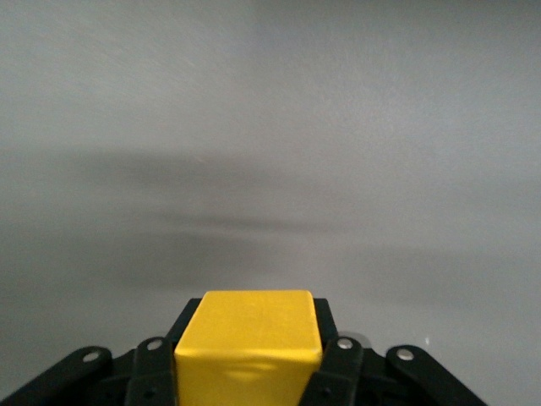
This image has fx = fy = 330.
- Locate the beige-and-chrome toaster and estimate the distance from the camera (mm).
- I don't see a beige-and-chrome toaster.
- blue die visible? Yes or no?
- No
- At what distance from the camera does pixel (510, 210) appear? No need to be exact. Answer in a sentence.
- The camera sees pixel (510, 210) at a depth of 295 mm.
